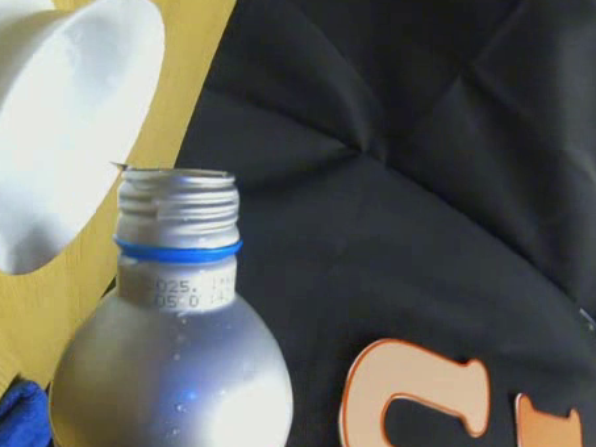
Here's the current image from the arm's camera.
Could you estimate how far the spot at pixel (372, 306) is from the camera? Roughly 58.8 centimetres from the viewpoint.
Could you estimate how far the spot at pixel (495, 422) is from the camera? Roughly 55.5 centimetres from the viewpoint.
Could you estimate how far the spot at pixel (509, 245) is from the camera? Roughly 84.4 centimetres from the viewpoint.
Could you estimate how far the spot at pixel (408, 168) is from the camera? Roughly 75.0 centimetres from the viewpoint.
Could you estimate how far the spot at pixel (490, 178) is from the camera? Roughly 72.4 centimetres from the viewpoint.
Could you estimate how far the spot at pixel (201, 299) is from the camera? Roughly 8.2 centimetres from the viewpoint.
